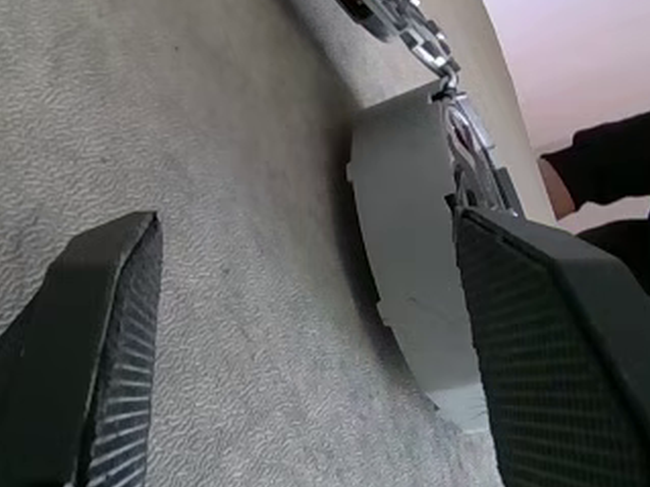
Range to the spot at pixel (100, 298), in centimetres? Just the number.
8.4

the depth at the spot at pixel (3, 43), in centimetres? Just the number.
10.4

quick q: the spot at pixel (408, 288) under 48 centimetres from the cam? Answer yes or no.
Yes

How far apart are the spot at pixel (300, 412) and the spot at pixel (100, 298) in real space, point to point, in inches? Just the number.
3.0

